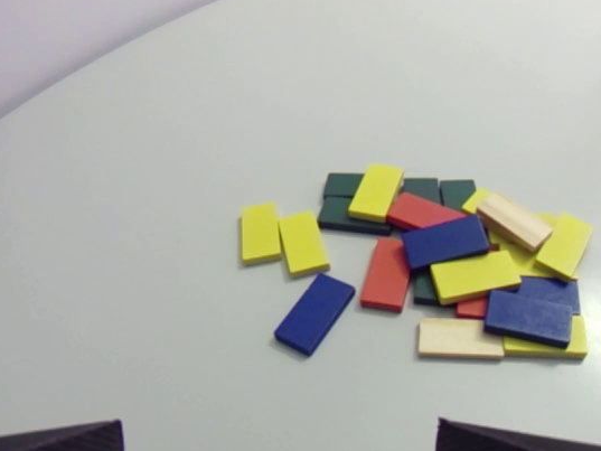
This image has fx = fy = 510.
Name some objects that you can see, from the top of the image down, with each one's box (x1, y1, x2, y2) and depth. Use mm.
1. yellow block: [348, 163, 403, 223]; 282 mm
2. dark green block: [323, 172, 364, 198]; 298 mm
3. red block: [386, 192, 468, 229]; 267 mm
4. dark green block: [318, 196, 391, 235]; 285 mm
5. yellow block: [241, 203, 282, 265]; 286 mm
6. yellow block: [278, 212, 329, 276]; 273 mm
7. yellow block: [535, 213, 593, 279]; 230 mm
8. blue block: [402, 215, 489, 271]; 241 mm
9. red block: [359, 237, 410, 312]; 249 mm
10. yellow block: [430, 251, 520, 304]; 234 mm
11. blue block: [274, 273, 355, 355]; 247 mm
12. blue block: [517, 276, 581, 314]; 225 mm
13. blue block: [485, 291, 572, 348]; 218 mm
14. yellow block: [503, 314, 588, 360]; 204 mm
15. yellow block: [417, 318, 505, 359]; 227 mm

